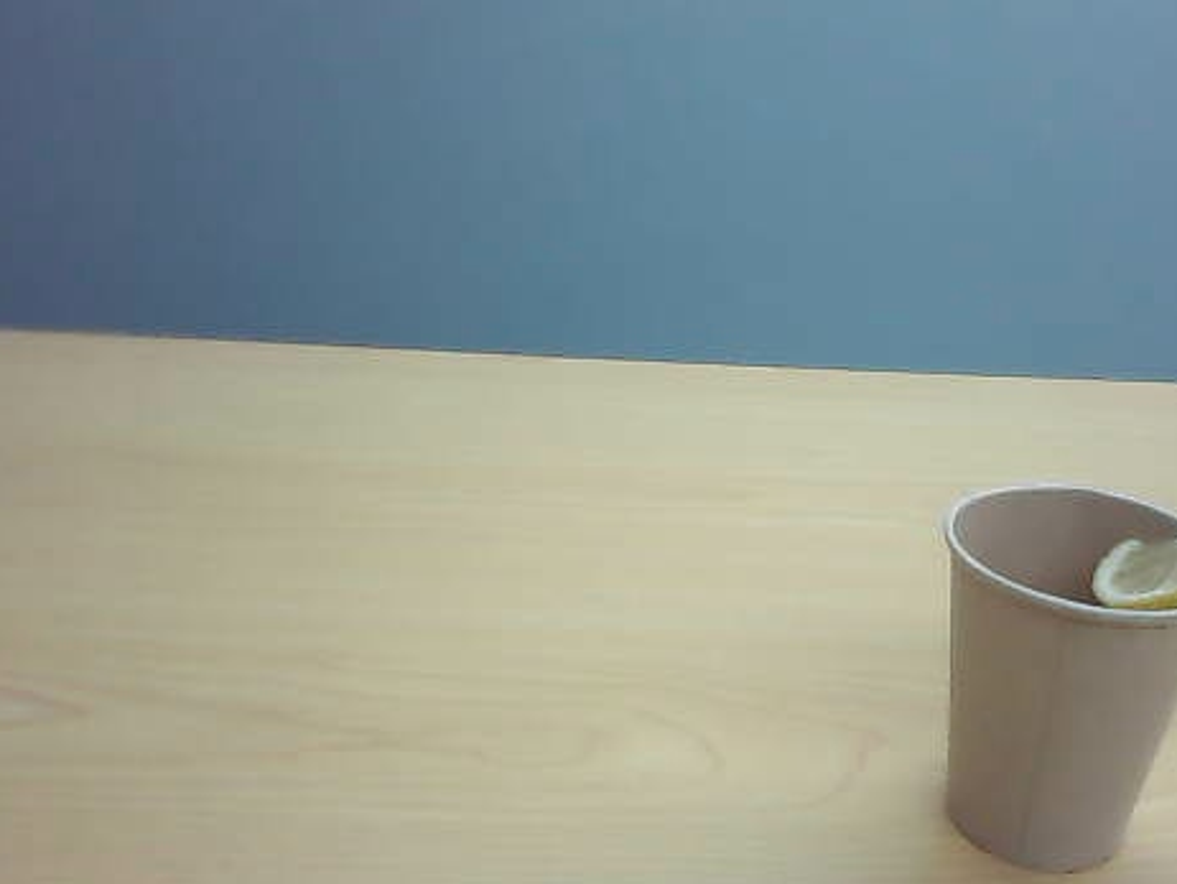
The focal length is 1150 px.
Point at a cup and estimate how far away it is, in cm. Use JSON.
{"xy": [1066, 681], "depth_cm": 29.6}
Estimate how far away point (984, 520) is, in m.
0.341
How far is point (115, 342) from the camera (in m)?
0.724
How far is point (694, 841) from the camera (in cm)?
34.1
